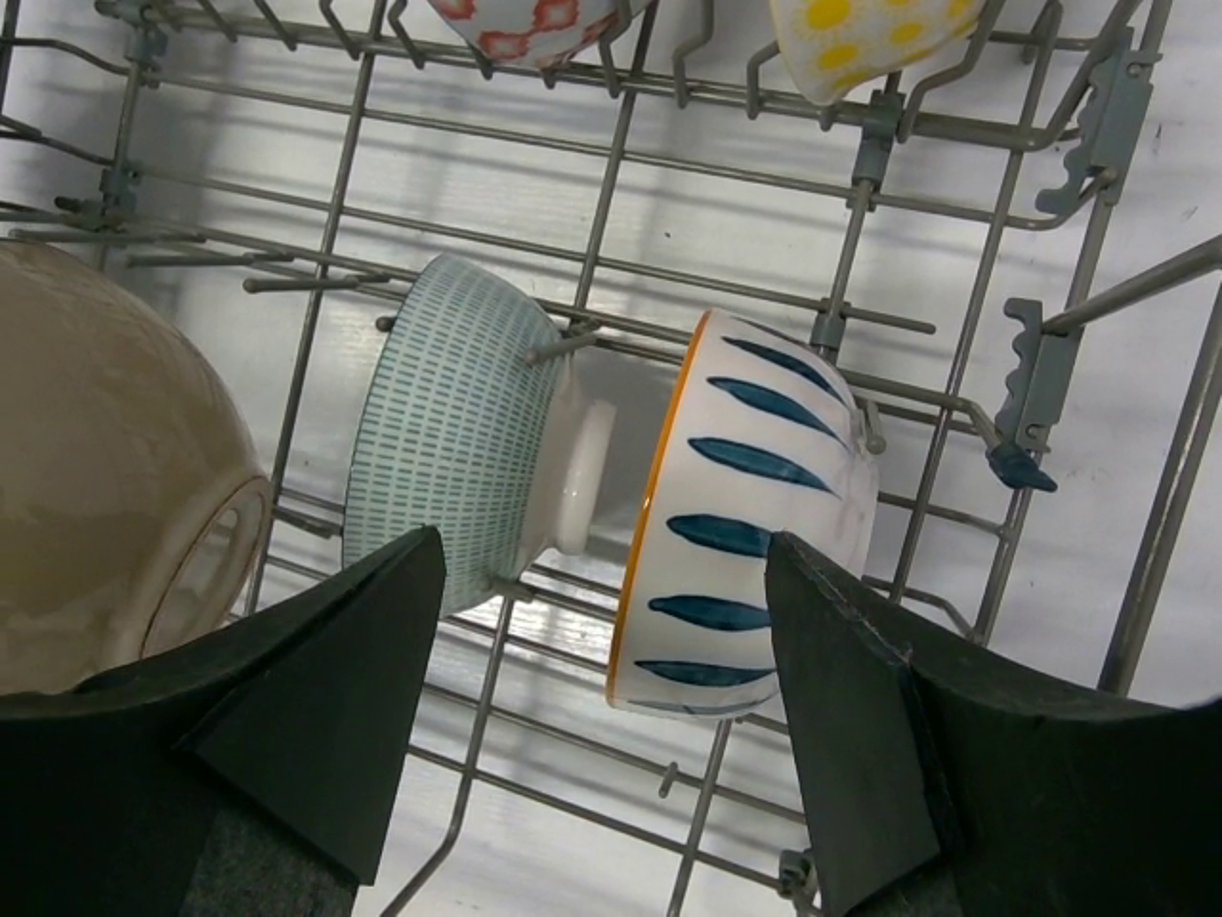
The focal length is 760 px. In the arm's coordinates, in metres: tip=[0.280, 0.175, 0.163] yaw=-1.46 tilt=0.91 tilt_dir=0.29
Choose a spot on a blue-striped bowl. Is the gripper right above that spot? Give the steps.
Blue-striped bowl: at (760, 453)
Spot straight below the gripper: (615, 541)
Error right in the picture ≈ 0.030 m
Error up in the picture ≈ 0.019 m
Picture right, in the arm's axes = (cos(yaw), sin(yaw)) = (cos(-1.46), sin(-1.46)) = (0.111, -0.994)
Picture up, in the arm's axes = (-sin(yaw), cos(yaw)) = (0.994, 0.111)
Move = error right · picture right + error up · picture up = 0.030 · (0.111, -0.994) + 0.019 · (0.994, 0.111) = (0.022, -0.028) m
New position = tip + move = (0.280, 0.175) + (0.022, -0.028) = (0.302, 0.147) m
Length of the move = √(0.022² + (-0.028)²) = 0.036 m
Lined up (within 0.02 m)? 0.036 ≥ 0.02, so no
